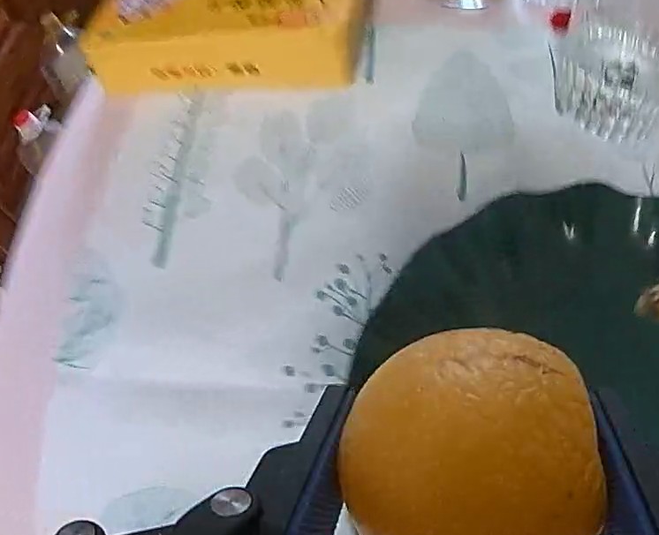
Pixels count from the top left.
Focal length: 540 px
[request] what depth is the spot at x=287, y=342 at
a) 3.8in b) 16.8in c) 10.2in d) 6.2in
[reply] c
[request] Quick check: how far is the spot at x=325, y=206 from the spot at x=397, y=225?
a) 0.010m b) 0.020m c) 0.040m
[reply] c
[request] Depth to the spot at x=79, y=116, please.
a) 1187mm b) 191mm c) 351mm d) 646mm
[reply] c
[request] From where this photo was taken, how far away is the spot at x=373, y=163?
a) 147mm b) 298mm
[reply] b
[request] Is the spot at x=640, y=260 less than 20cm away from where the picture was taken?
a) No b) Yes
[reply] a
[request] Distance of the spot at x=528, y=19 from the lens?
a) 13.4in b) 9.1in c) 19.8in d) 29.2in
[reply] a
